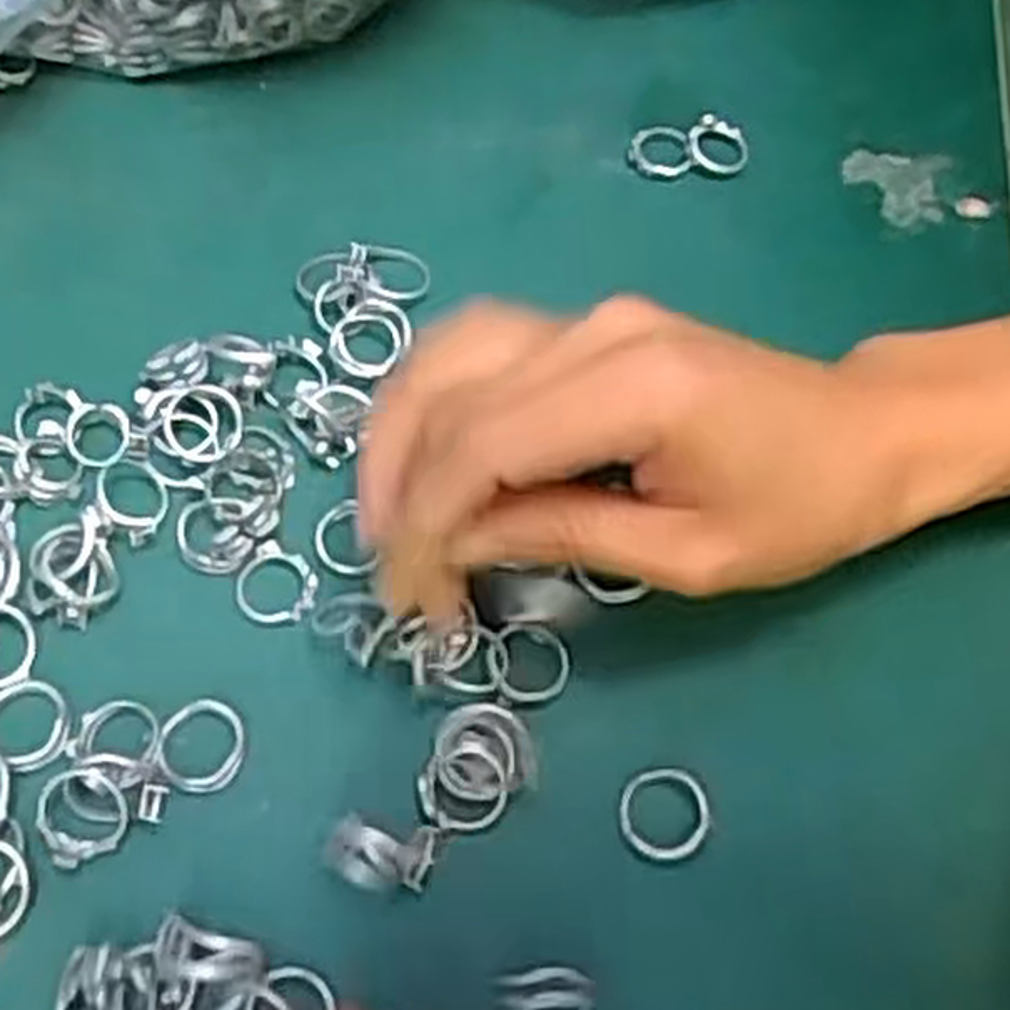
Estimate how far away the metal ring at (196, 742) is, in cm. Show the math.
Edge pixels: (203, 698), (203, 795)
Physical size ≈ 2.3 cm
Size in pixels = 795 − 698 = 97 px
Focal length ≈ 1280 px
Distance from the camera = focal length × physical size / size in pixels = 1280 × 2.3 / 97 = 30.4 cm
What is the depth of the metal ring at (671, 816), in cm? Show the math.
Edge pixels: (665, 767), (665, 866)
Physical size ≈ 2.3 cm
Size in pixels = 866 − 767 = 99 px
Distance from the camera = focal length × physical size / size in pixels = 1280 × 2.3 / 99 = 29.7 cm
